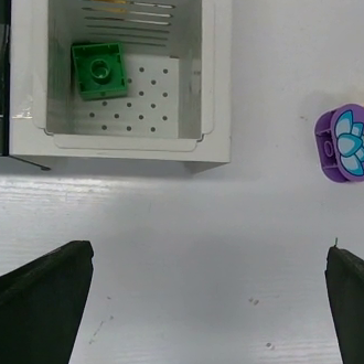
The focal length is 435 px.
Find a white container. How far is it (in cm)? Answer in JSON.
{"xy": [215, 70], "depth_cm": 22.0}
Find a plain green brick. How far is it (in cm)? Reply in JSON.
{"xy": [100, 69], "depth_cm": 30.1}
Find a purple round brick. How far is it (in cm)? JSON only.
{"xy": [345, 143], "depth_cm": 34.5}
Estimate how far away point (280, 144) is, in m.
0.366
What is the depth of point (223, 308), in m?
0.358
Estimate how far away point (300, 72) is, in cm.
36.9
